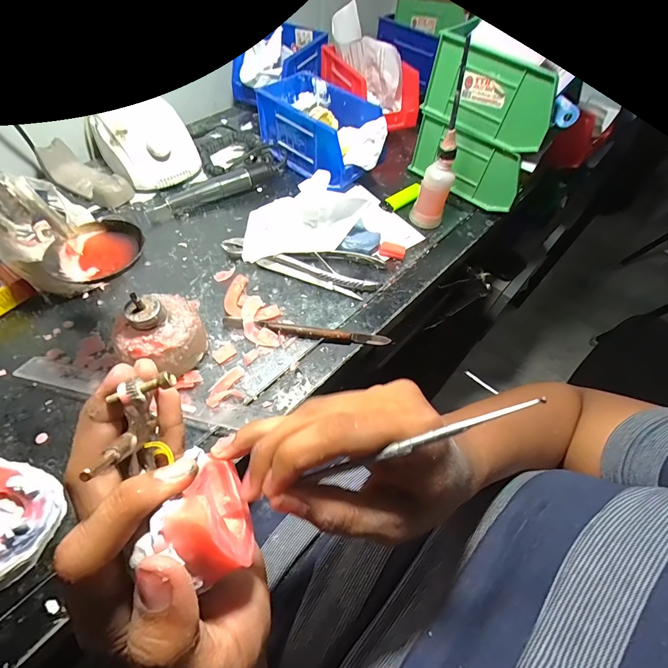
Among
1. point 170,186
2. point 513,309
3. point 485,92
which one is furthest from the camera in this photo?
point 513,309

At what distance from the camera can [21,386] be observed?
1.031 ft

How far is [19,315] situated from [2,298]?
0.021 meters

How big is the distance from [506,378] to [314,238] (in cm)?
110.4

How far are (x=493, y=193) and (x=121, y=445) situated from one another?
1.652 ft

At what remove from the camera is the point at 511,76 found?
0.381 m

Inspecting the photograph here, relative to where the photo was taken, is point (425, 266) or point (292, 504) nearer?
point (292, 504)

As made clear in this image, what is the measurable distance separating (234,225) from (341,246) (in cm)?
14.4

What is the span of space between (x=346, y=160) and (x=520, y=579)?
1.565 feet

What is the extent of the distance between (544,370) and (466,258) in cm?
89.7

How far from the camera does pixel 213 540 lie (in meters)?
0.137

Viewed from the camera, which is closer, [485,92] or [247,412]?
[247,412]

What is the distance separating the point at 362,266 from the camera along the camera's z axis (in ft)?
1.399

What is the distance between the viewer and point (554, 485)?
24.7cm

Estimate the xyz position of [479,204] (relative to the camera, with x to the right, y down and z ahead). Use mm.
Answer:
(208, -185, 491)

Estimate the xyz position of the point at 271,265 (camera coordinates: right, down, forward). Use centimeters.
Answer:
(-7.4, -8.1, 41.0)

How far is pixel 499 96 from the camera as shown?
0.400 meters

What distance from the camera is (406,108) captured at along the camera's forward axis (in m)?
0.549

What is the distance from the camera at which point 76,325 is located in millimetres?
352

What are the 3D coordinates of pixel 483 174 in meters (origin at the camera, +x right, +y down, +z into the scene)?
(0.203, -0.215, 0.466)

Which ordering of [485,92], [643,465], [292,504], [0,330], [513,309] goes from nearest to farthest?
[292,504] → [643,465] → [0,330] → [485,92] → [513,309]

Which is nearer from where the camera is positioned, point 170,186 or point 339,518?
point 339,518

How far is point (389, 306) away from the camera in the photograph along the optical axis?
15.57 inches
